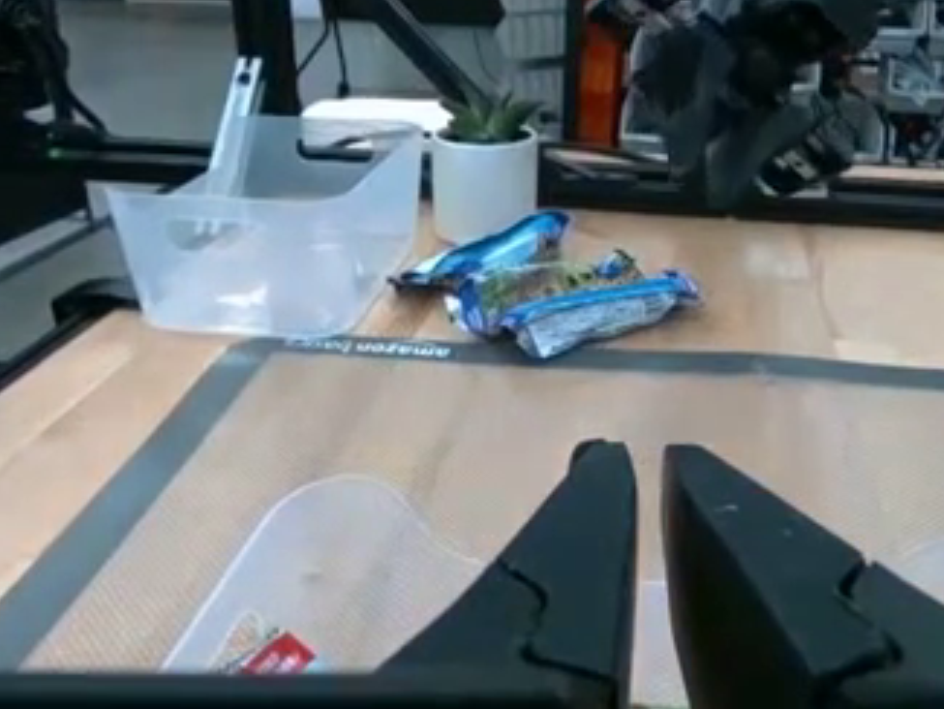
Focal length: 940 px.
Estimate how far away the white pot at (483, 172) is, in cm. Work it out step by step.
Real size ≈ 7.2 cm
Opposite edges: (434, 191), (535, 185)
Apparent size = √((535 − 434)² + (191 − 185)²) = 101 px
Distance = focal length × real size ÷ apparent size = 940 × 7.2 ÷ 101 = 67.0 cm
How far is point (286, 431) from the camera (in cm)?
44.6
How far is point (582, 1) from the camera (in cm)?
269.0
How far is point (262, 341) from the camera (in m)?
0.528
